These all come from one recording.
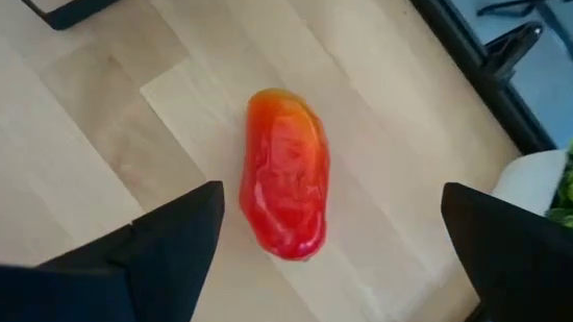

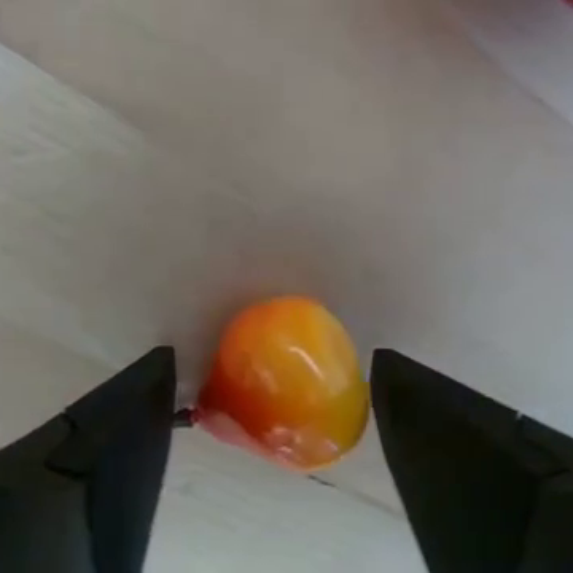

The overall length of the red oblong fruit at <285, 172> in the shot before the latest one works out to 4.3 inches.
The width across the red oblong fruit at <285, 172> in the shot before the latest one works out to 2.3 inches.
